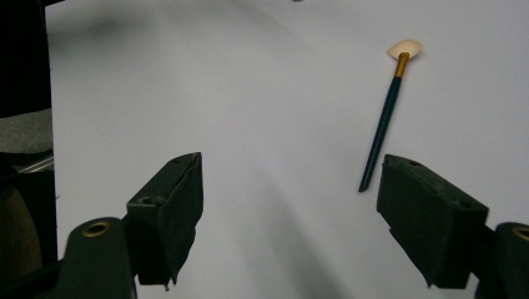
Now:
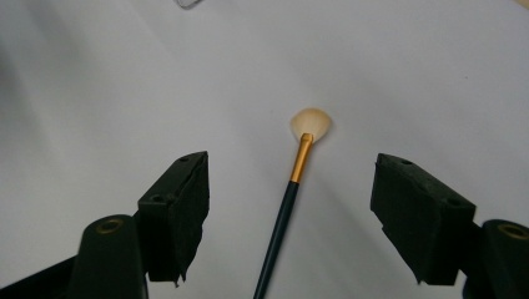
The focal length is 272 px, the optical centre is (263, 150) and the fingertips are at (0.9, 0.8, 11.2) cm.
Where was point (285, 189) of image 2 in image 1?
[389, 85]
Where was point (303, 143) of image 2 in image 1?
[401, 58]
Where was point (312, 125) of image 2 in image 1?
[408, 47]
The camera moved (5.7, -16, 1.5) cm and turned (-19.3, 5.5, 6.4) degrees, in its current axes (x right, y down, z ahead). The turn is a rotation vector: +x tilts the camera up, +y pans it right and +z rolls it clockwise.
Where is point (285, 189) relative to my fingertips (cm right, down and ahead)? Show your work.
Same point in image 1: (389, 85)
Lens distortion: small
Corrected for the turn = (389, 85) rotated by (19.3, -5.5, -6.4) degrees = (361, -34)
Disparity in y = -34 - 189 = -223 px
Pixels from centre = -34 - 150 = -184 px
Depth = (focal length · move down - pixels from centre · move ahead) / disparity = (272 · (-16) - (-184) · 1.5) / (-223) = (-4352 - (-276)) / (-223) = -4076 / (-223) = 18.3 cm
Right of the camera = (x - centre x) · depth / focal length = (285 - 263) · 18.3 / 272 = 1.5 cm
Down from the camera = (y - centre y) · depth / focal length = (189 - 150) · 18.3 / 272 = 2.6 cm
Offset = (right, down, depth) - fingertips = (1.5, 2.6, 18.3) - (0.9, 0.8, 11.2) = (0.6, 1.8, 7.1) cm
Is that point where the fingertips would close? no
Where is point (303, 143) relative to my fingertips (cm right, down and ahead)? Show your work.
Same point in image 1: (401, 58)
Lens distortion: small
Corrected for the turn = (401, 58) rotated by (19.3, -5.5, -6.4) degrees = (376, -72)
Disparity in y = -72 - 143 = -215 px
Pixels from centre = -72 - 150 = -222 px
Depth = (focal length · move down - pixels from centre · move ahead) / disparity = (272 · (-16) - (-222) · 1.5) / (-215) = (-4352 - (-333)) / (-215) = -4019 / (-215) = 18.7 cm
Right of the camera = (x - centre x) · depth / focal length = (303 - 263) · 18.7 / 272 = 2.8 cm
Down from the camera = (y - centre y) · depth / focal length = (143 - 150) · 18.7 / 272 = -0.5 cm
Offset = (right, down, depth) - fingertips = (2.8, -0.5, 18.7) - (0.9, 0.8, 11.2) = (1.9, -1.3, 7.5) cm
Is that point where the fingertips would close? no
